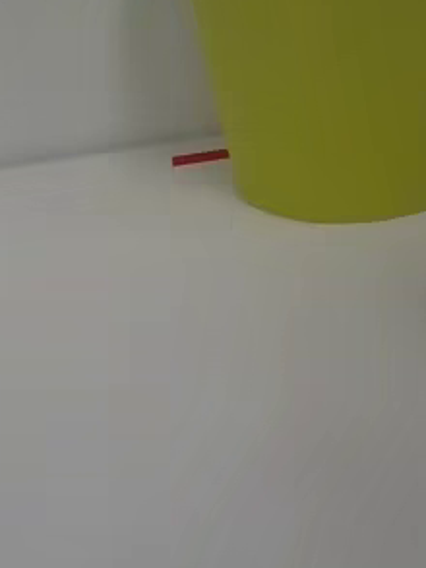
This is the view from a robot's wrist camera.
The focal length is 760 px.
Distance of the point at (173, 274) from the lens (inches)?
~16.8 inches
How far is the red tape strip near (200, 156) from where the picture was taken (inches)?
~22.6 inches
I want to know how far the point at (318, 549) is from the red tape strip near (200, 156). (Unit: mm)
~381 millimetres
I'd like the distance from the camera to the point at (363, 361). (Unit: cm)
~32.7 centimetres
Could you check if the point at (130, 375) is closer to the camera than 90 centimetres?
yes
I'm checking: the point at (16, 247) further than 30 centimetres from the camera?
yes
